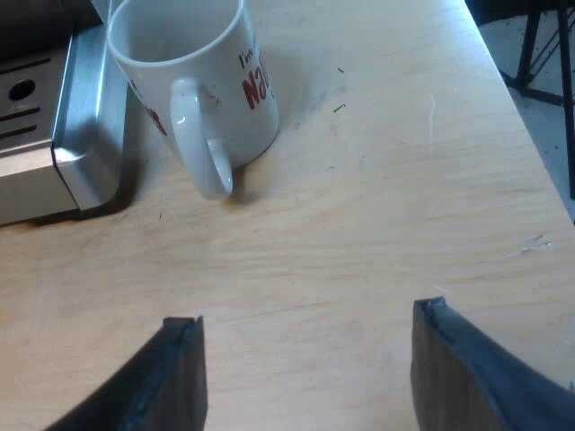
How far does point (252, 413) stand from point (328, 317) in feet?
0.207

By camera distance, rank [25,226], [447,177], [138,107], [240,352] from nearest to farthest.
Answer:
1. [240,352]
2. [447,177]
3. [25,226]
4. [138,107]

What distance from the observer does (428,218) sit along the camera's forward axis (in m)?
0.321

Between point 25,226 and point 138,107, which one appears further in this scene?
point 138,107

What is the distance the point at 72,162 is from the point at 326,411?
20.6 cm

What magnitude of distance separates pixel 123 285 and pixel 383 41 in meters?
0.255

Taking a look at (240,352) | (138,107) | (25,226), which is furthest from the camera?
(138,107)

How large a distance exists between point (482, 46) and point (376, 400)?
26.0cm

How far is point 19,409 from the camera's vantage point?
304 mm

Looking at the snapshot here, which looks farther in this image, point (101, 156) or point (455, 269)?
point (101, 156)

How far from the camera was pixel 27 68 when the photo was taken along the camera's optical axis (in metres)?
0.380

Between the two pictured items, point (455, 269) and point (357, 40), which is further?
point (357, 40)

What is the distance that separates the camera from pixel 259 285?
1.044 ft

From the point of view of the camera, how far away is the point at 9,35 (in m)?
0.397

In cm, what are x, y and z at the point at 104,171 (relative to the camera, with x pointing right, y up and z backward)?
(-12.0, 3.4, -34.7)

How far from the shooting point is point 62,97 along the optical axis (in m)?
0.356

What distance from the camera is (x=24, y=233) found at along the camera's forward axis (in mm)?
374

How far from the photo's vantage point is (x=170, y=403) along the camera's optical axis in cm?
9.9

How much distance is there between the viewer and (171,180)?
37.6 centimetres

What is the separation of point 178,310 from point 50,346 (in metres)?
0.078

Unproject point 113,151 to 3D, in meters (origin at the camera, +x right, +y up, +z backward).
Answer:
(-0.118, 0.048, -0.357)

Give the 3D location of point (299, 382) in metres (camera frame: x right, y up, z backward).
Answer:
(0.002, -0.081, -0.283)

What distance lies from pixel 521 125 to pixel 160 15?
9.33 inches
